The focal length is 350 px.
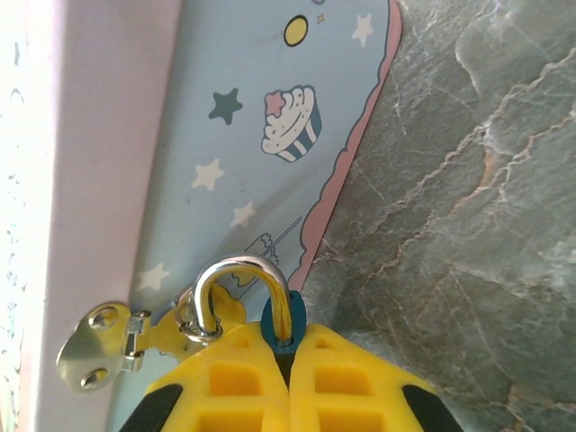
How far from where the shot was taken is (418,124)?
8.7cm

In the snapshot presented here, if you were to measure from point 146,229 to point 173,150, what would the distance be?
15 millimetres

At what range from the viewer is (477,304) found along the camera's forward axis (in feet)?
0.260

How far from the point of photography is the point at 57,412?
0.064 meters

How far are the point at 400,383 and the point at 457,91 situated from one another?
0.209 ft

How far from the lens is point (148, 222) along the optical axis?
2.44 inches

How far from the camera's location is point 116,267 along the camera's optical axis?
0.061 m

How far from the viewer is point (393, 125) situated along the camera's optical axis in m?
0.091

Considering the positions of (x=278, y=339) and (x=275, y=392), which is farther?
(x=278, y=339)

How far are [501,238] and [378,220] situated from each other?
3.0 cm

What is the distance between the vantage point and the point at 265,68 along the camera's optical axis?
6.4 centimetres

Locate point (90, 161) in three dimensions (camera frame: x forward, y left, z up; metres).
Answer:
(0.051, 0.029, 0.007)

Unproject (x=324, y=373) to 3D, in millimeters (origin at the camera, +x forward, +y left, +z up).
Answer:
(71, -7, -32)

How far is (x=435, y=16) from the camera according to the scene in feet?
0.271

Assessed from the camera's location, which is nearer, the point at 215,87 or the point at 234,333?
the point at 215,87

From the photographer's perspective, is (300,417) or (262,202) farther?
(262,202)

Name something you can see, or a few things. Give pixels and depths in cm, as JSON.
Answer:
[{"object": "shackle", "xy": [236, 268], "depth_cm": 7.6}, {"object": "tin", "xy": [262, 135], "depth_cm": 7.1}, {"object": "padlock", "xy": [283, 320], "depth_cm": 8.3}, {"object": "metal hasp", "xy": [100, 349], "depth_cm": 6.4}]

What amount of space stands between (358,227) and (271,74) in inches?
2.03
